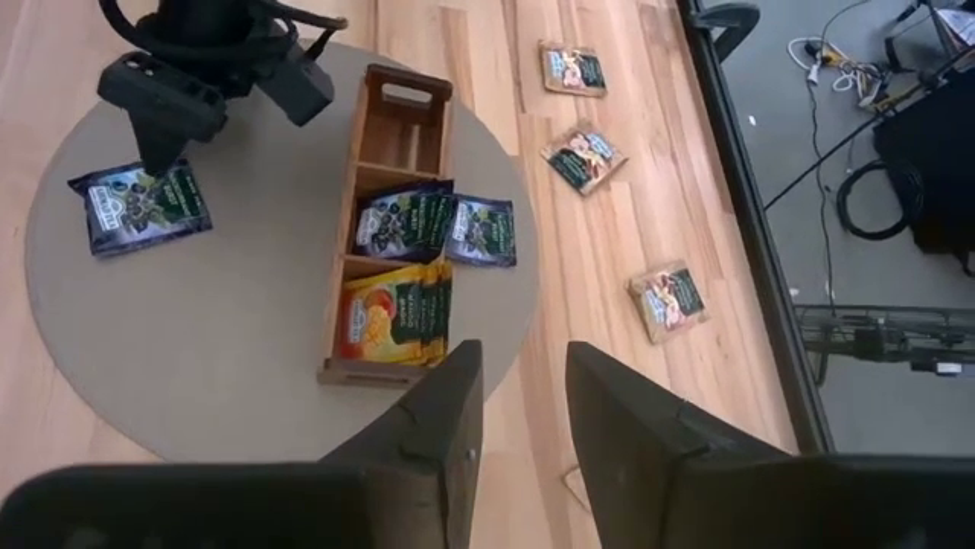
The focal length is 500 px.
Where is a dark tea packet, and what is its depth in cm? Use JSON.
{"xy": [143, 208], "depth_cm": 35.6}
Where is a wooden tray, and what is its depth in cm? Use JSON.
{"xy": [401, 122], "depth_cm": 43.9}
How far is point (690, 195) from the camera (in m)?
0.534
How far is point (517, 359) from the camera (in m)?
0.411
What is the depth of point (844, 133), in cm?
208.3
